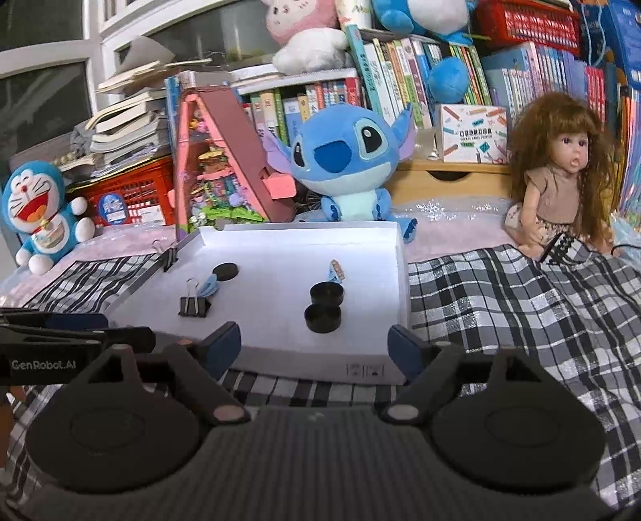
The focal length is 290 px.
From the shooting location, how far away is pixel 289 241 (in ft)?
1.31

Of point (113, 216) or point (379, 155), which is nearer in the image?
point (379, 155)

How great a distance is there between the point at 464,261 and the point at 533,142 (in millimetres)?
202

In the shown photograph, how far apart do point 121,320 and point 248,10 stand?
76.8cm

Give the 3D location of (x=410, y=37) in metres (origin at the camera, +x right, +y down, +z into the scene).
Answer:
(0.160, -0.371, 0.392)

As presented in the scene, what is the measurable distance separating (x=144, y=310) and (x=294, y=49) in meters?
0.48

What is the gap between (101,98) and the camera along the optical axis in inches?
24.63

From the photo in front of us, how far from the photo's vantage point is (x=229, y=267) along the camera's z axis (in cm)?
35.9

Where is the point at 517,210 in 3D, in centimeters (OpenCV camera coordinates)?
(30.3, -6.7, 37.2)

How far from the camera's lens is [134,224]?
542mm

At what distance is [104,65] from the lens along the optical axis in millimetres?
591

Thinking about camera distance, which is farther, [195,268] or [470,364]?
[195,268]

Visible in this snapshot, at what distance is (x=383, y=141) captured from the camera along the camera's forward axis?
34.0cm

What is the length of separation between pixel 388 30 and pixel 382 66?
8.9 cm

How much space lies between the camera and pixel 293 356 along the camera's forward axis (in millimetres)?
202

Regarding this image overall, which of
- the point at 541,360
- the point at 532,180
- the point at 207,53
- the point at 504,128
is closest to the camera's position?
the point at 541,360

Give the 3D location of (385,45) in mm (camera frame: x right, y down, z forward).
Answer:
(117, -355, 407)

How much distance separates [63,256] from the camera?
19.53 inches

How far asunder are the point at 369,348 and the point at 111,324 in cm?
24.7

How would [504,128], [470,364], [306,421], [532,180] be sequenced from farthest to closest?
[504,128], [532,180], [470,364], [306,421]

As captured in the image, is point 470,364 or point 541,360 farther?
point 541,360

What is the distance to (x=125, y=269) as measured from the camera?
40.1cm

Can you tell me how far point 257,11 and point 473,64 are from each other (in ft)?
1.80
